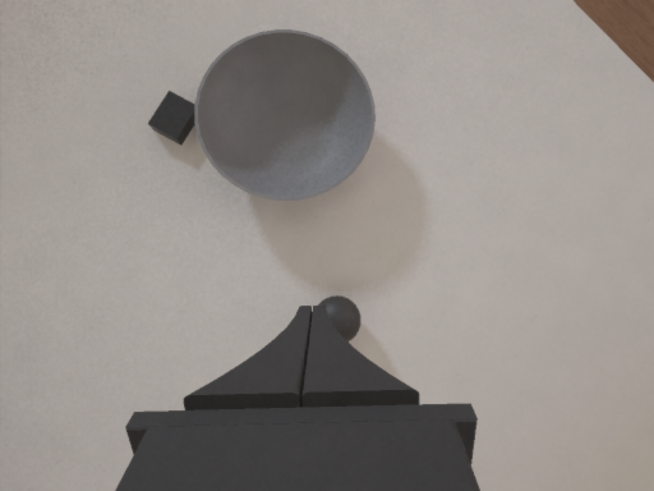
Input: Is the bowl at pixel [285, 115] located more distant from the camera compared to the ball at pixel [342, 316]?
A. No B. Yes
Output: B.
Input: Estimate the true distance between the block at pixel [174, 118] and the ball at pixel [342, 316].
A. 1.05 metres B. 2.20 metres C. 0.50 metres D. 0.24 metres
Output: D.
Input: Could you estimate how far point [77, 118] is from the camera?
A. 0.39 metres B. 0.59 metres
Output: A.
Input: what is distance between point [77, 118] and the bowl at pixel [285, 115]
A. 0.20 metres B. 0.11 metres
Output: A.
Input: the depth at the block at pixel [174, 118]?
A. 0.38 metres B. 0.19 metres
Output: A.
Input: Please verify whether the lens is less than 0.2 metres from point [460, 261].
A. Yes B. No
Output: B.
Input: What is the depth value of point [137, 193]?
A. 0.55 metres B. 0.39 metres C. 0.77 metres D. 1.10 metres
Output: B.
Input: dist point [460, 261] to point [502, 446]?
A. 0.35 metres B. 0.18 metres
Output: B.
